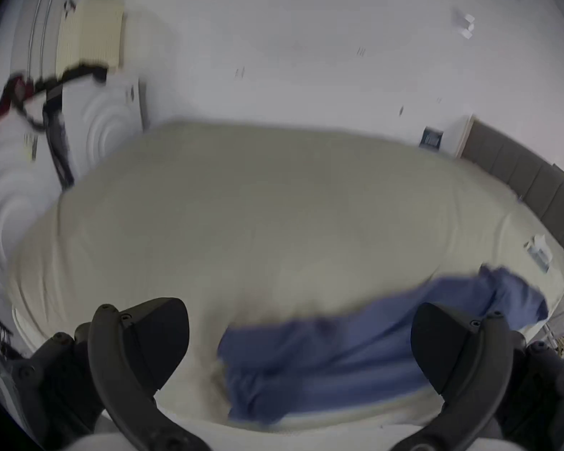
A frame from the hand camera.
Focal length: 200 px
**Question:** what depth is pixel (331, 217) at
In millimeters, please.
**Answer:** 433 millimeters.

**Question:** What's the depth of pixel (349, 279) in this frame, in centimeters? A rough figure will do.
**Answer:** 32 centimeters.

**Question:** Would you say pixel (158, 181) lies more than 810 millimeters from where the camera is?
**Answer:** No.

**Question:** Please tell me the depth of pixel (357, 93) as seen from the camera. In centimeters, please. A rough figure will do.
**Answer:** 92 centimeters.

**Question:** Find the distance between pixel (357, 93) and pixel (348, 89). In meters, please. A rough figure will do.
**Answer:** 0.06 meters.

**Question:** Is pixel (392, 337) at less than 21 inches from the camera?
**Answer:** Yes.

